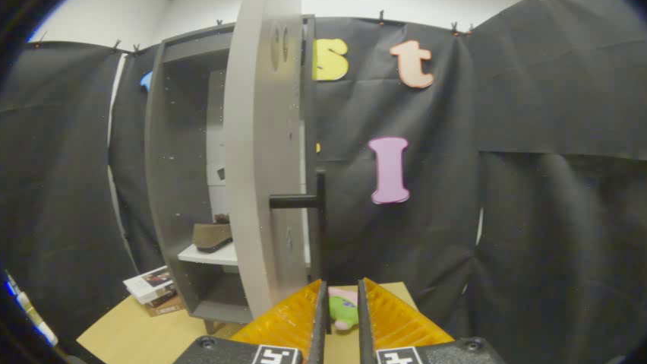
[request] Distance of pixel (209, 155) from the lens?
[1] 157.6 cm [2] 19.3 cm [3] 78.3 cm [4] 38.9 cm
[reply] 3
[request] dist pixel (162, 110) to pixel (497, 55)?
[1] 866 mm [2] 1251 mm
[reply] 2
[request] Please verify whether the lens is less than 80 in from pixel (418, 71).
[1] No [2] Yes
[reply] 2
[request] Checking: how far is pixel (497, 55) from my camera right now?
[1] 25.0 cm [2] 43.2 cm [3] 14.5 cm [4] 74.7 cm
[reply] 4
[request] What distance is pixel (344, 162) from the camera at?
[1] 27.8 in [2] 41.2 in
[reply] 2
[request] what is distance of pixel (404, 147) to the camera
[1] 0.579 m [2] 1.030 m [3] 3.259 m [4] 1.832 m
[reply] 2
